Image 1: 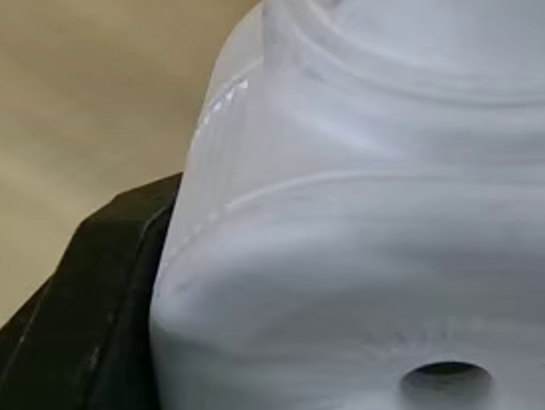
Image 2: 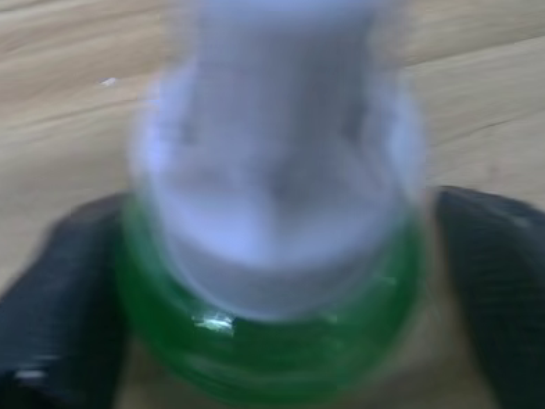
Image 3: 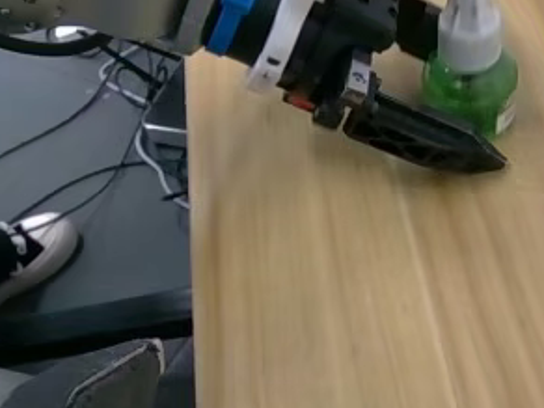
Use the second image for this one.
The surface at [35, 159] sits 10.6 cm from the camera.
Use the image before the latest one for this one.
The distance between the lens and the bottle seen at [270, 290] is 6.4 cm.
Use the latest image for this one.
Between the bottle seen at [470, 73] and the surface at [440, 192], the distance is 5.4 cm.
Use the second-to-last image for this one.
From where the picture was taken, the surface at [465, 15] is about 12.5 cm away.
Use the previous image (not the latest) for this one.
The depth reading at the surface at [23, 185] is 10.3 cm.
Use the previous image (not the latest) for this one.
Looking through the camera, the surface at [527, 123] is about 11.2 cm away.
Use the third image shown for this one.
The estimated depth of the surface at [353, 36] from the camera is 30.4 cm.
